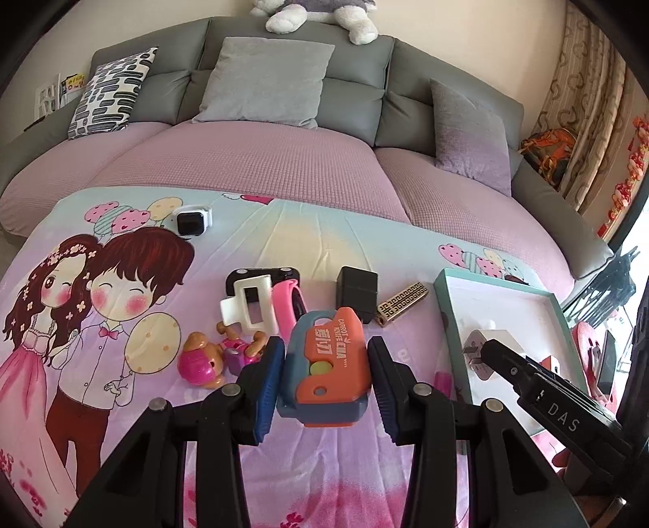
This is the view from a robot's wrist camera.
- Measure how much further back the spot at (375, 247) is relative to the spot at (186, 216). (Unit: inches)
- Roughly 2.9 inches
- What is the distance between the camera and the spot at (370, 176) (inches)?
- Roughly 20.9 inches
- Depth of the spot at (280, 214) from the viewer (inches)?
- Roughly 13.7 inches
